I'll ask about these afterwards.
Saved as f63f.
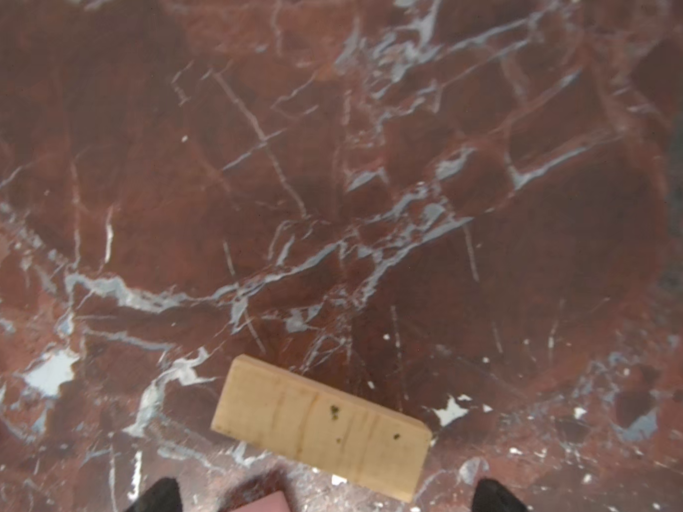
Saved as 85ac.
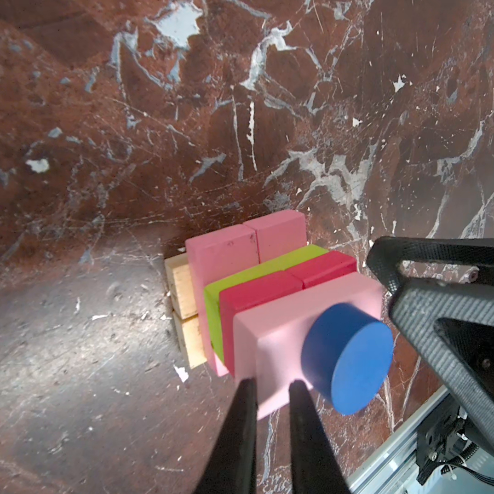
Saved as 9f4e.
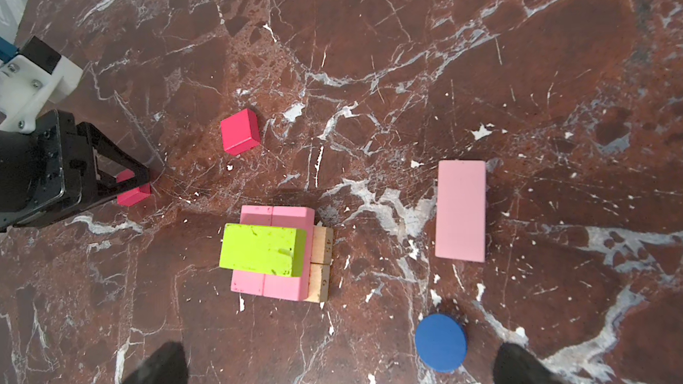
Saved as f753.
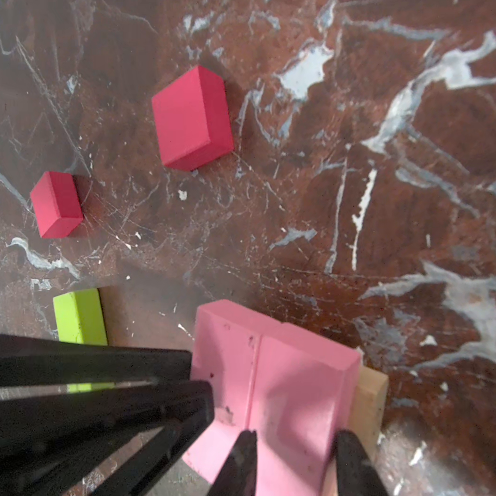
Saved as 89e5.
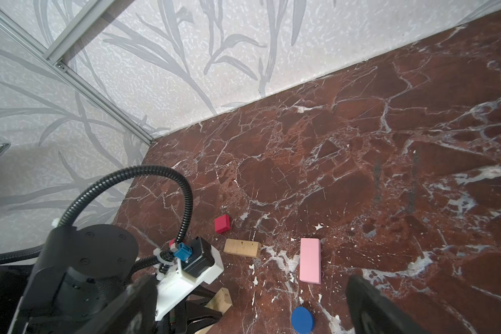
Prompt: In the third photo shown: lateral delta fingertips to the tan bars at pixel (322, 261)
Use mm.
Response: 8 left

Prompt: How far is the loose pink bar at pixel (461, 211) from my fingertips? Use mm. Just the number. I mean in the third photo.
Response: 154

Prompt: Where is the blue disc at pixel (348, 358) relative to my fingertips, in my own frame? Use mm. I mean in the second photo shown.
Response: 22 right, 11 up, 5 forward

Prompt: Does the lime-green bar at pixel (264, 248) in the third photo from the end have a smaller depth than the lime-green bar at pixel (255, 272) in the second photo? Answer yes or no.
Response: no

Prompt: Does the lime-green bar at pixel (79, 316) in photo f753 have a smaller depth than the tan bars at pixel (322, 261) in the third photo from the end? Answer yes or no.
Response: yes

